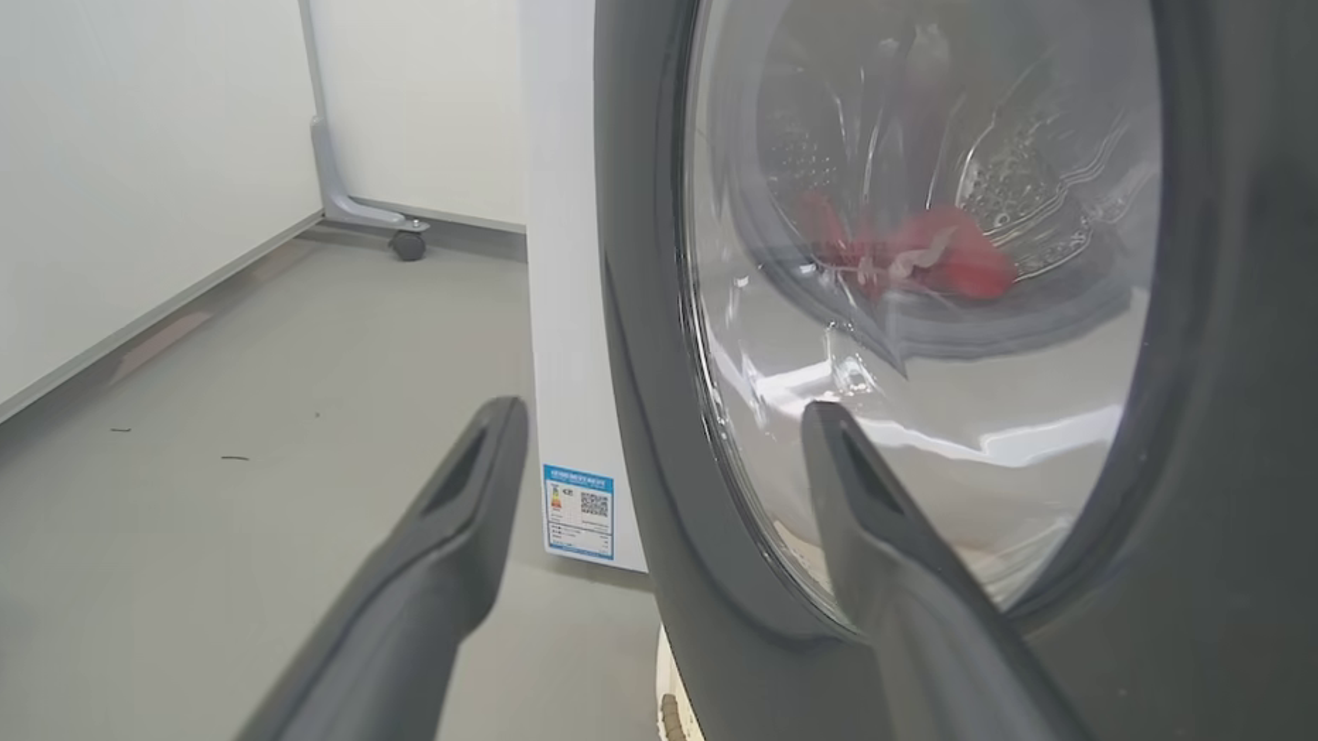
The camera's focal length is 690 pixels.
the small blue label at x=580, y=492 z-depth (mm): 581
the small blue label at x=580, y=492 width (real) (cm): 6
